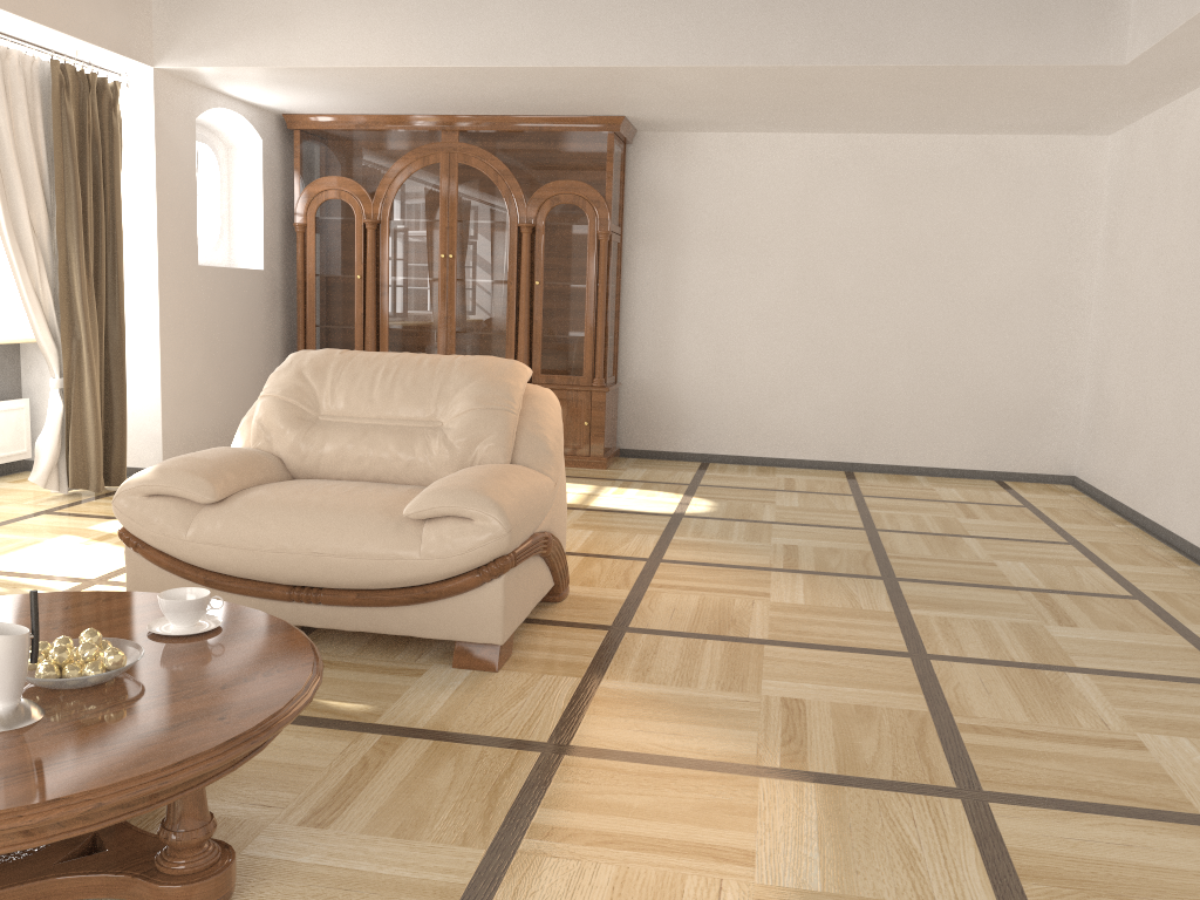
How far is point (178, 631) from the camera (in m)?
2.209
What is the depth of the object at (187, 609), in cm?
220.8
